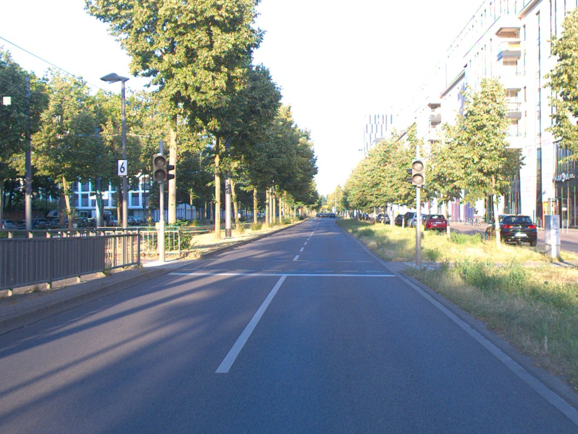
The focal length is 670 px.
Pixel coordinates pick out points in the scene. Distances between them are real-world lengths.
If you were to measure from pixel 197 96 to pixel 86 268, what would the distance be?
10.2m

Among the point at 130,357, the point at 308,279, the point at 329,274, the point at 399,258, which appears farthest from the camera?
the point at 399,258

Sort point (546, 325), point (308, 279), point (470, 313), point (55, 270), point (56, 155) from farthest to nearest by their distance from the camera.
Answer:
point (56, 155)
point (308, 279)
point (55, 270)
point (470, 313)
point (546, 325)

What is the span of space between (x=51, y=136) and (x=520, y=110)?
4320cm

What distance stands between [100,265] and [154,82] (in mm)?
12021

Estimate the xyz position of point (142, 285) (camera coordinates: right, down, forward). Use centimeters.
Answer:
(-315, 139, 1473)

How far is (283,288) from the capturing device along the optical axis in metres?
13.8

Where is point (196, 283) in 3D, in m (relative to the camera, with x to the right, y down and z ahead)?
(-2.05, 1.41, 15.10)

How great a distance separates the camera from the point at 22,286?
35.6 feet

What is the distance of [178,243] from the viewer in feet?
79.2

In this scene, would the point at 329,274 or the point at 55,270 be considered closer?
the point at 55,270

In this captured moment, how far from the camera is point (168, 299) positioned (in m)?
12.1

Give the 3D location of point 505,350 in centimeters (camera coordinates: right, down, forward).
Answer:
(243, 143, 738)

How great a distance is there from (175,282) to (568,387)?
10.9 m

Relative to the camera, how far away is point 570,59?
1377 cm

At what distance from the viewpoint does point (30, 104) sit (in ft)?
120

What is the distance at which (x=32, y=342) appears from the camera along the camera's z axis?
27.3 feet

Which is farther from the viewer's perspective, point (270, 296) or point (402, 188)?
point (402, 188)

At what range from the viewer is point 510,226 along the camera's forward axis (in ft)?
97.3

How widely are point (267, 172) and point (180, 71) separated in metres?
31.7

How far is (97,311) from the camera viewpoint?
1078 cm

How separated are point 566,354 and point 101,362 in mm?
4805

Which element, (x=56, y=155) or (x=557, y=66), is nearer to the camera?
(x=557, y=66)
